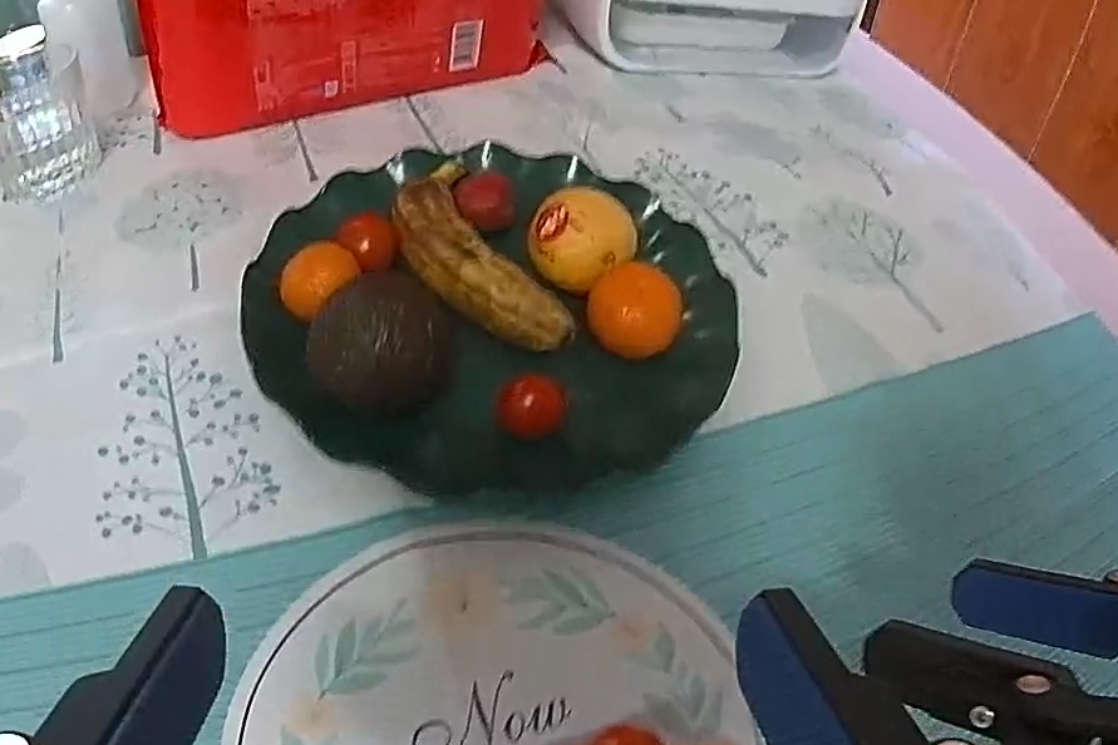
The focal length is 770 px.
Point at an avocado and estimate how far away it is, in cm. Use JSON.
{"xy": [379, 338], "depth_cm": 30.6}
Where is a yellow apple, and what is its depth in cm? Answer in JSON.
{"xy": [581, 236], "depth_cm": 36.0}
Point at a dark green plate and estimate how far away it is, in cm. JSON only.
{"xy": [651, 448], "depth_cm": 31.7}
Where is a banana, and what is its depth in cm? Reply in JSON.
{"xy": [476, 280], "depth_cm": 35.4}
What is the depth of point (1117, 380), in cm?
38.2
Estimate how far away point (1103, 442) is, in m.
0.350
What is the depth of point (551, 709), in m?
0.266
